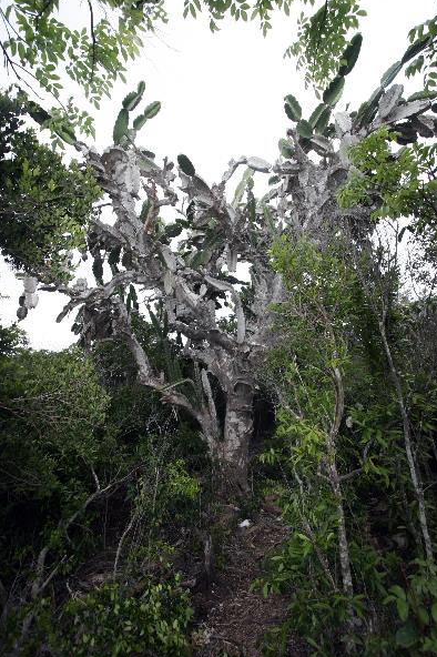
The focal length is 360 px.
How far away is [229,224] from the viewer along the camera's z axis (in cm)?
743

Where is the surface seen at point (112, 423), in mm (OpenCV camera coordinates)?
(-2241, 2005, 7654)

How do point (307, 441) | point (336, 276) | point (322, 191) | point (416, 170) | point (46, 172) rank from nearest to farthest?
1. point (416, 170)
2. point (307, 441)
3. point (336, 276)
4. point (46, 172)
5. point (322, 191)

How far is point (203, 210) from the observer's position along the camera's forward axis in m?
7.91

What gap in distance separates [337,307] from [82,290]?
18.6 ft

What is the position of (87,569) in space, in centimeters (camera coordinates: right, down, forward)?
(-195, 357, 537)

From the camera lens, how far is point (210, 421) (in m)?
7.95

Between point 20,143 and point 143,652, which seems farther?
point 20,143

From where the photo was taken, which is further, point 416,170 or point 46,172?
point 46,172

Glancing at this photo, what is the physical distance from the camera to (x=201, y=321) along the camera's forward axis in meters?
7.66

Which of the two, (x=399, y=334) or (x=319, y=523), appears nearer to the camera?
(x=319, y=523)

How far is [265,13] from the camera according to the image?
8.48 ft

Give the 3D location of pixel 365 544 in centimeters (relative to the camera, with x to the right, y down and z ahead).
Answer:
(139, 203, 341)

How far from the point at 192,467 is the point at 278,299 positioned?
4.32 m

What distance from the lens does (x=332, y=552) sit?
11.1 ft

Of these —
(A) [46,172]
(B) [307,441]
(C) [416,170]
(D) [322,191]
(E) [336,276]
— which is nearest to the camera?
(C) [416,170]

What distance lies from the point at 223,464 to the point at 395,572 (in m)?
4.44

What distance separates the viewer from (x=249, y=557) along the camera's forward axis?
556 cm

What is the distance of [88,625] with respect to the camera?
282 cm

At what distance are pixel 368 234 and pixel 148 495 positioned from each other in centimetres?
479

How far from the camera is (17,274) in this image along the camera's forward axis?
619cm

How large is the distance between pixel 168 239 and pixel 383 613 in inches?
301

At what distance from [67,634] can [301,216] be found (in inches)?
296
